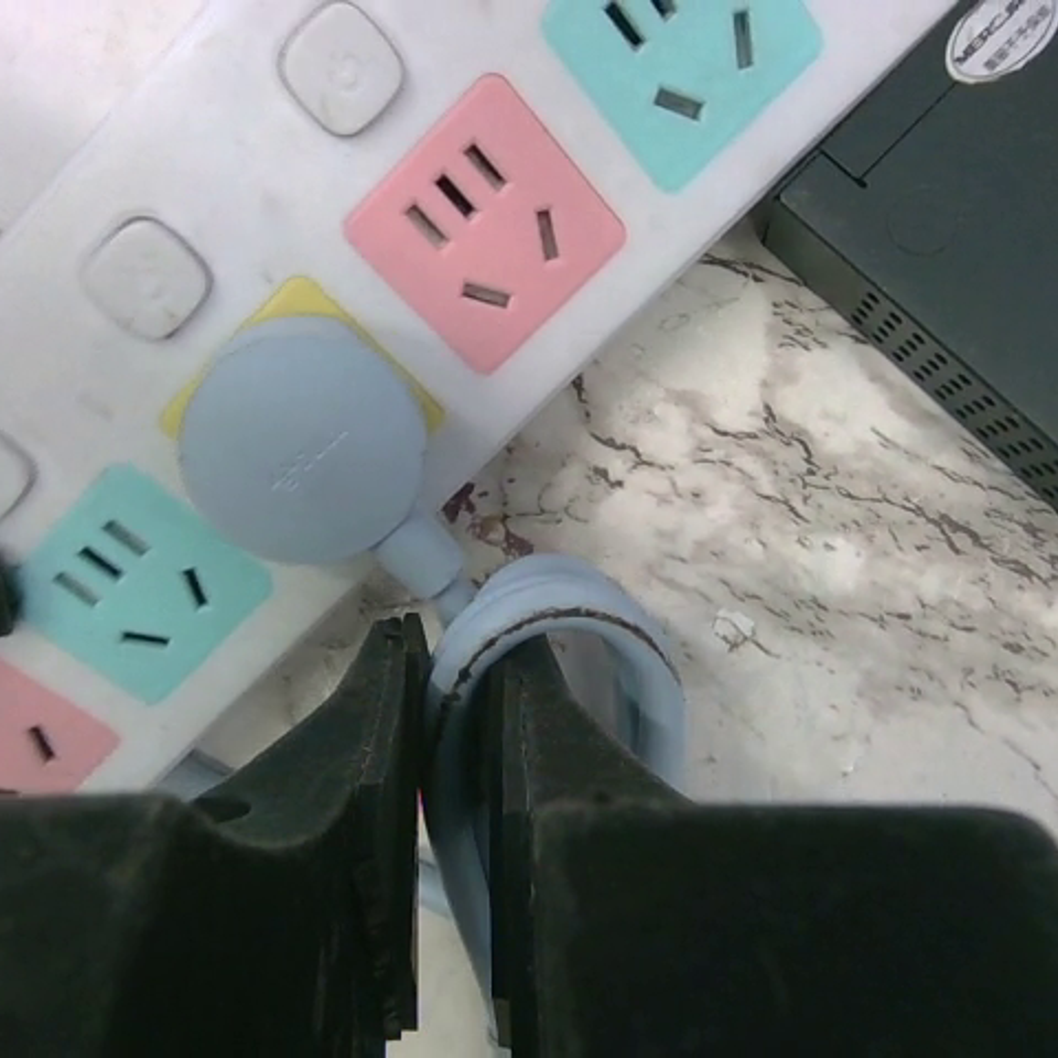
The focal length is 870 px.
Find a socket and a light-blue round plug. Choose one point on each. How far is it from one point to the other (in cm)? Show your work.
Socket: pixel (486, 230), depth ≈ 13.4 cm
Light-blue round plug: pixel (305, 428), depth ≈ 12.1 cm
Difference across the image ≈ 4.1 cm
Depth difference = 13.4 − 12.1 = 1.3 cm
Total distance = √(difference across the image² + depth difference²) = √(4.1² + 1.3²) = 4.3 cm
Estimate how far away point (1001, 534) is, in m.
0.156
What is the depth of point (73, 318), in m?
0.127
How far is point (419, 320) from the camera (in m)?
0.137
